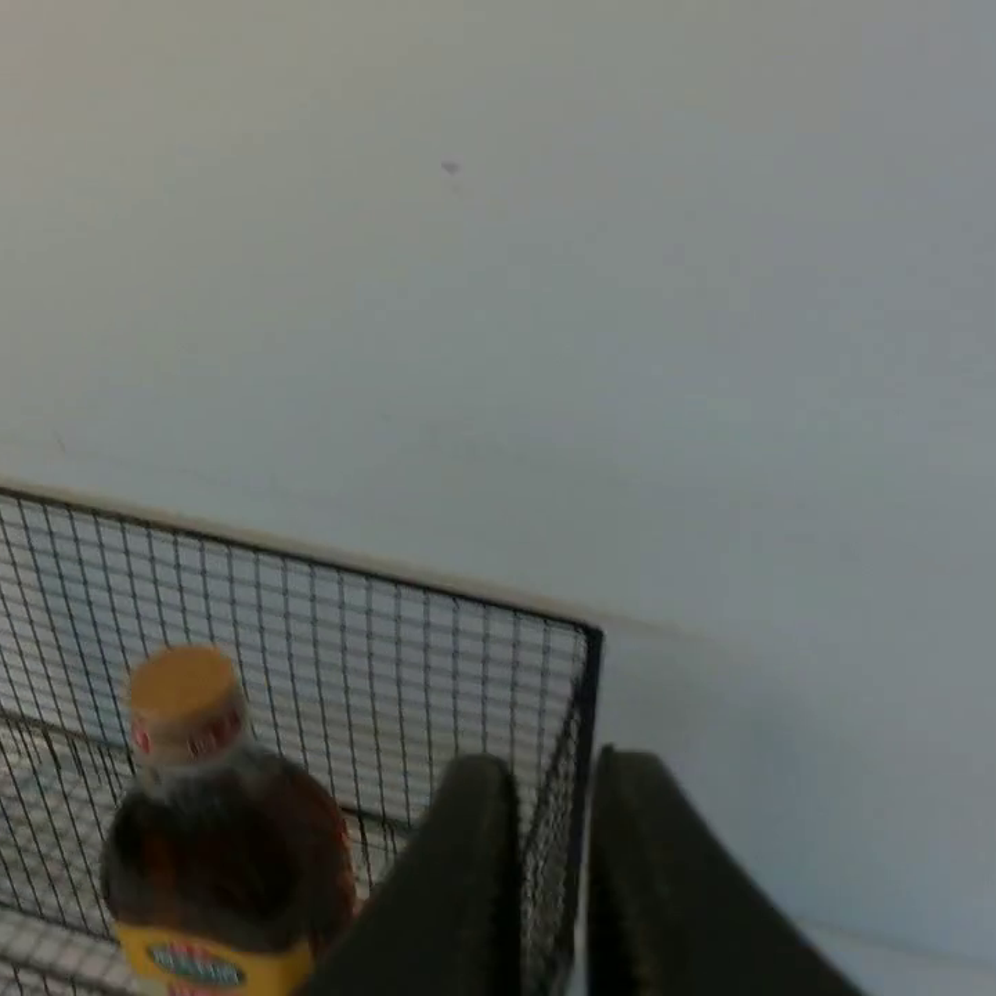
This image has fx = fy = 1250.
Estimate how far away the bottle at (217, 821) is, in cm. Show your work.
Actual span ≈ 8.0 cm
Opposite edges: (111, 821), (346, 821)
Apparent span = 346 - 111 = 235 px
Distance = focal length × actual span / apparent span = 1250 × 8.0 / 235 = 42.6 cm
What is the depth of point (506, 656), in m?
0.596
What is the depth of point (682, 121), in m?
0.396
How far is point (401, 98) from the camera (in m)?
0.421
